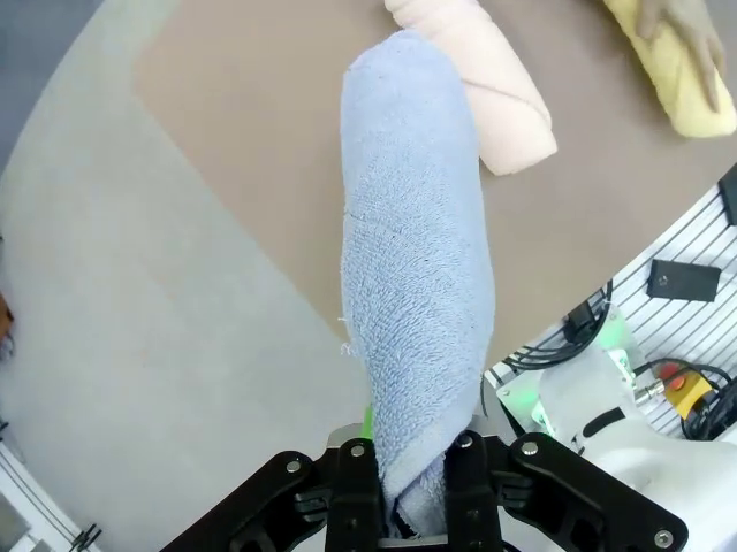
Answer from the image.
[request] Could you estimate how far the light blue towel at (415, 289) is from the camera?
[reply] approx. 0.12 m
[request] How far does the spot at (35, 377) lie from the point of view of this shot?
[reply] approx. 1.82 m
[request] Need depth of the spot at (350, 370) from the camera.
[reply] approx. 1.49 m
